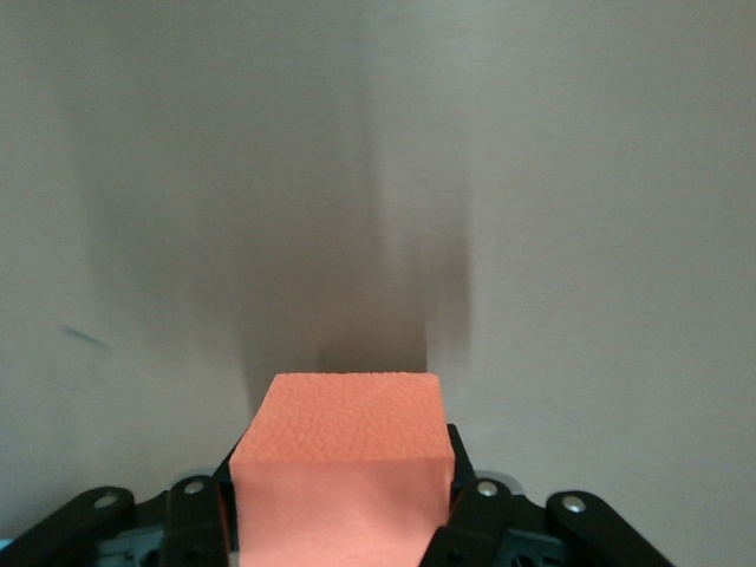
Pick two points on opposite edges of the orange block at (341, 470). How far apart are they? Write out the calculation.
Real size ≈ 5.6 cm
Edges: (230, 470), (453, 470)
Size in the image = 453 - 230 = 223 px
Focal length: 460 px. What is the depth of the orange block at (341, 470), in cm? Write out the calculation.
Distance = focal length × real size / size in the image = 460 × 5.6 / 223 = 11.6 cm
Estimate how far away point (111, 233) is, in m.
0.17
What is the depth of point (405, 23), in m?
0.16
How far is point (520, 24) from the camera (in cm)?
16.2
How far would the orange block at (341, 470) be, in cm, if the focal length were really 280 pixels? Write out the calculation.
Distance = focal length × real size / size in the image = 280 × 5.6 / 223 = 7.0 cm
